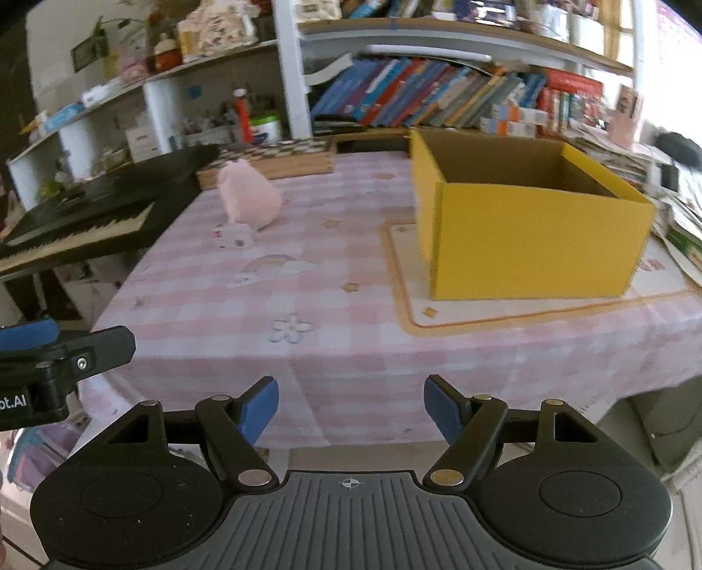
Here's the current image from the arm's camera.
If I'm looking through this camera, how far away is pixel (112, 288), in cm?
101.9cm
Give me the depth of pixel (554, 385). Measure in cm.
30.2cm
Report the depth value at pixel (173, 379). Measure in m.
0.296m
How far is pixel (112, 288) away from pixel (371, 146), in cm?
106.7cm
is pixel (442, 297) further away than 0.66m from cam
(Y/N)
N
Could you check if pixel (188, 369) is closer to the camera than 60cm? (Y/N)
Y
